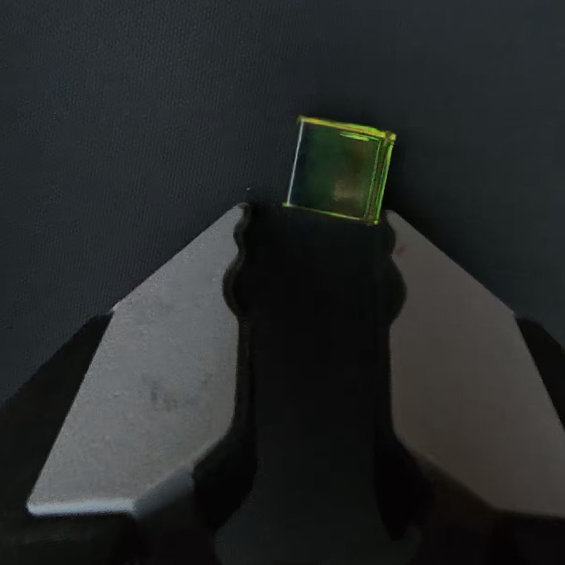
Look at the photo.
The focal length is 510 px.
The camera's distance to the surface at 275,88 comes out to 5.8 in.
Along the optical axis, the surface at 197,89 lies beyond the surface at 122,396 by 2.7 in.
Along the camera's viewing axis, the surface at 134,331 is 3.6 in out.
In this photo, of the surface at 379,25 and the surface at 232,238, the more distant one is the surface at 379,25.
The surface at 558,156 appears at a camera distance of 5.8 in.
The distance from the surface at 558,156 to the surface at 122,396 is 5.5 in.
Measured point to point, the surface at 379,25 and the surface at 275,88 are 1.4 in apart.
